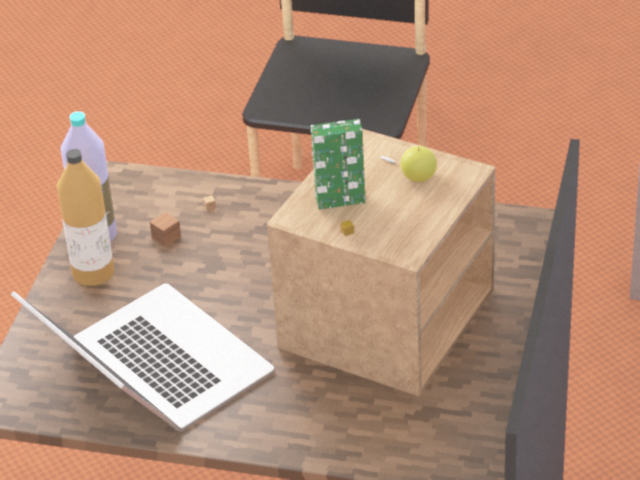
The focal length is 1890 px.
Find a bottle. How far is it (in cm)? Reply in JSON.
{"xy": [85, 222], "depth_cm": 380.4}
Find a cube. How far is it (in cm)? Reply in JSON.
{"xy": [165, 229], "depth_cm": 397.0}
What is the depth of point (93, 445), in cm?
357.2
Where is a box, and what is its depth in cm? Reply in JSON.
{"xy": [338, 164], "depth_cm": 350.4}
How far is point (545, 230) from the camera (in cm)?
397.6
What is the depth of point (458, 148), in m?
5.650
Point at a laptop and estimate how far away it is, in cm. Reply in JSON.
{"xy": [168, 356], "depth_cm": 371.7}
